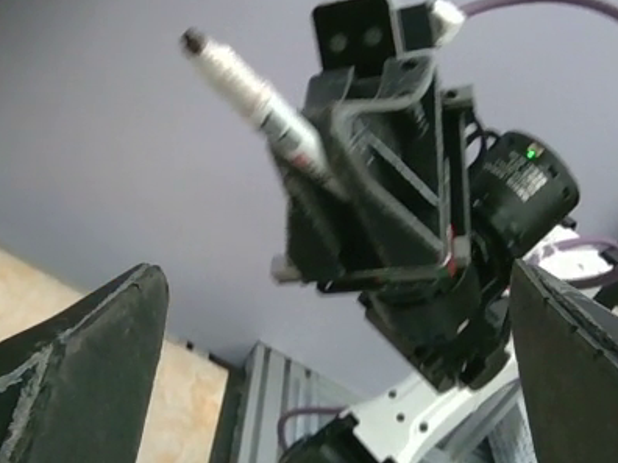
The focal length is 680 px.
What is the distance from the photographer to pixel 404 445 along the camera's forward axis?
1.712 ft

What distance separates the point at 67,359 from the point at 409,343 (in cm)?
30.9

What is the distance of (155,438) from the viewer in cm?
63.8

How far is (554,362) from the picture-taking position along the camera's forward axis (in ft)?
0.377

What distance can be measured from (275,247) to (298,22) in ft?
0.868

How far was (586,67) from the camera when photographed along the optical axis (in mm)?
715

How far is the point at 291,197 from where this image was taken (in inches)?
8.59

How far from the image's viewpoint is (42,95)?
73.2 cm

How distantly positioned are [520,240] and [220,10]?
1.546 ft

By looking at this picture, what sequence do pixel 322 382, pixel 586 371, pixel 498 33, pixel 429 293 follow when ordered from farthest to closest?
pixel 322 382, pixel 498 33, pixel 429 293, pixel 586 371

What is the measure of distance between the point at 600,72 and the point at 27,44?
0.617 m

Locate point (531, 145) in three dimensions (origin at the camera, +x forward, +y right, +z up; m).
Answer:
(0.344, 0.116, 0.045)

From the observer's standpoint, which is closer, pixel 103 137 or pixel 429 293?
pixel 429 293

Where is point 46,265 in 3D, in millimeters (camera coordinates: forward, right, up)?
(759, -290, -37)

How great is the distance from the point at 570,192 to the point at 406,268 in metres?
0.146

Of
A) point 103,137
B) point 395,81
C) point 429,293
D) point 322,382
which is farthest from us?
point 322,382

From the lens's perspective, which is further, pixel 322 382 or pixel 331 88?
pixel 322 382

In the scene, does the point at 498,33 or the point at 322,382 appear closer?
the point at 498,33

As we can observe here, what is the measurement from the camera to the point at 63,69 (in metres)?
0.720

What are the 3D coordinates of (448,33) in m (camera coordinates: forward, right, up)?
(0.337, 0.072, 0.102)

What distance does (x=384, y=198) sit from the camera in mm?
216

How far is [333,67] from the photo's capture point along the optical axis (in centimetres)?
33.1

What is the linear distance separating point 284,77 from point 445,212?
1.652 feet
